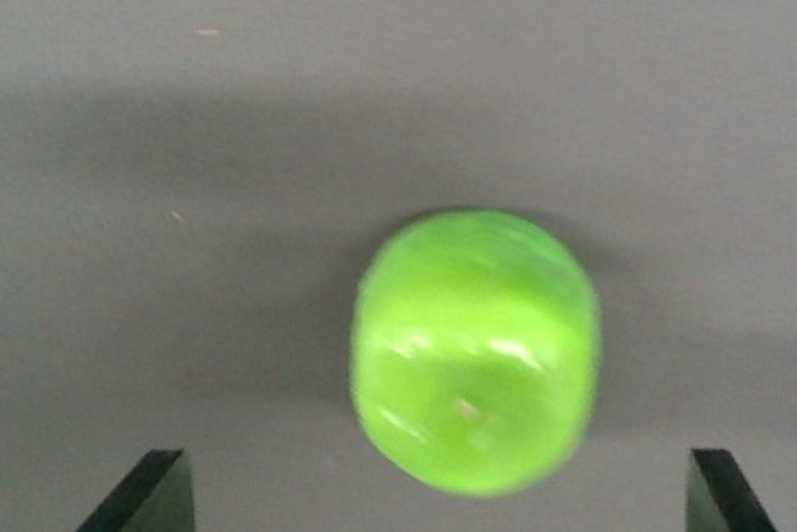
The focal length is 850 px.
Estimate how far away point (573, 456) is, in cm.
29.6
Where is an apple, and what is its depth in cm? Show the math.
Position in the image: (475, 352)
Opposite edges: (351, 353), (599, 353)
Span in pixels = 599 − 351 = 248 px
Actual span ≈ 6.6 cm
Depth = focal length × actual span ÷ span in pixels = 850 × 6.6 ÷ 248 = 22.6 cm
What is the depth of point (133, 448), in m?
0.30
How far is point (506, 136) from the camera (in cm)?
26.6
